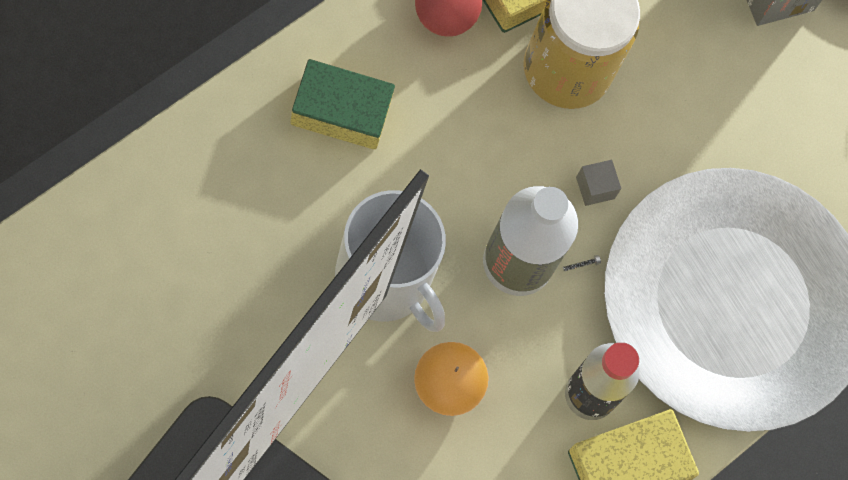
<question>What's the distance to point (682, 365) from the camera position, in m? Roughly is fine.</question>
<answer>1.7</answer>
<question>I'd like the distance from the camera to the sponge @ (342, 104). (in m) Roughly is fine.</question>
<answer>1.7</answer>
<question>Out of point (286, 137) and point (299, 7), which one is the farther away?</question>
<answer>point (299, 7)</answer>
